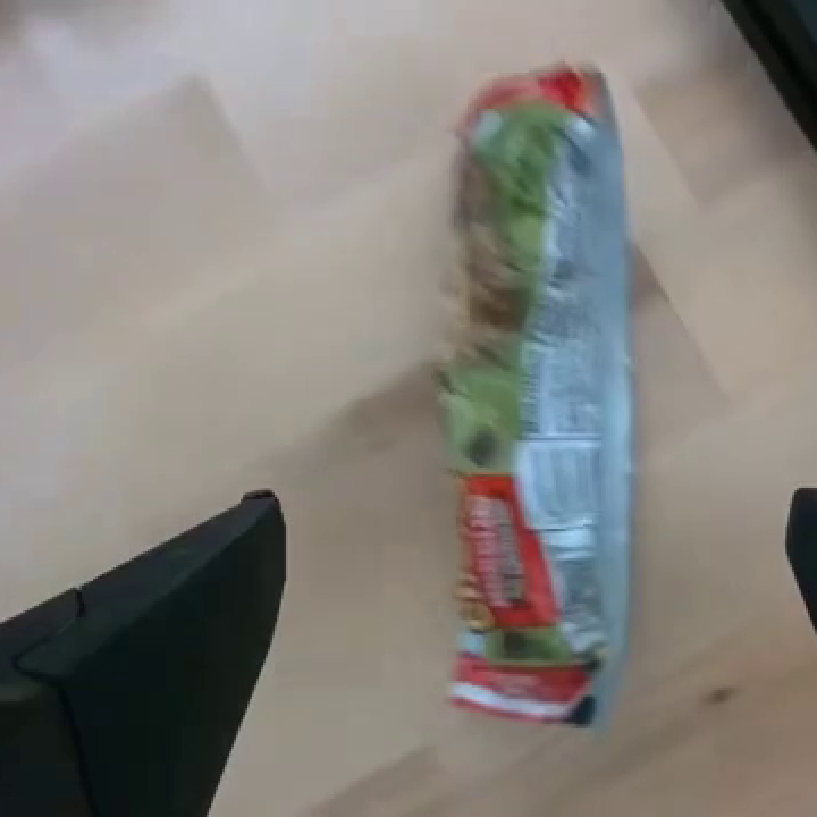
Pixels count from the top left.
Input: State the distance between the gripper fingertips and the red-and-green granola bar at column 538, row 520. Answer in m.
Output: 0.04
